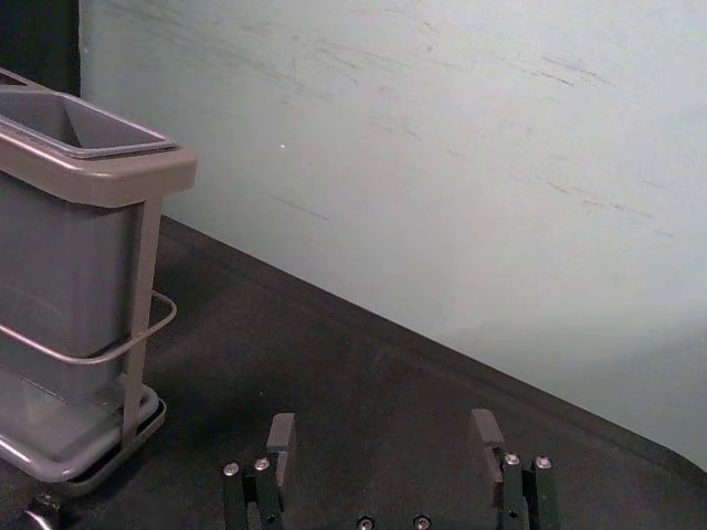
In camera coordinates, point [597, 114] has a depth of 0.560 metres.
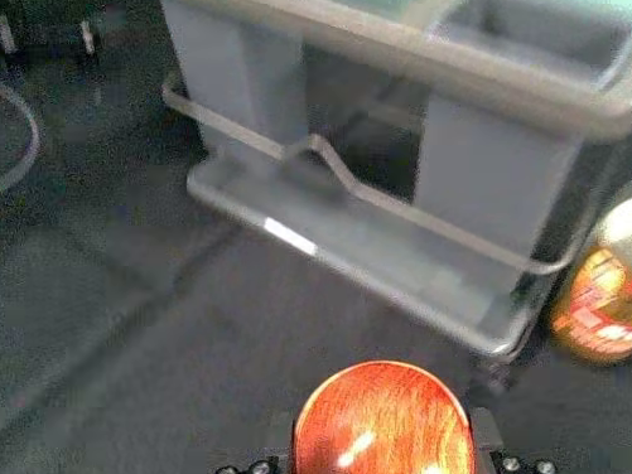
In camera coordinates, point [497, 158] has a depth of 0.188 metres.
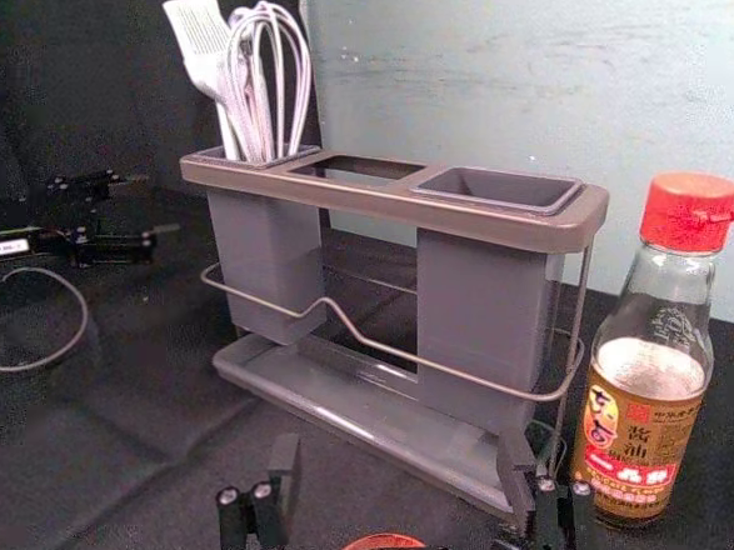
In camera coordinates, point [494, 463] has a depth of 0.273 metres.
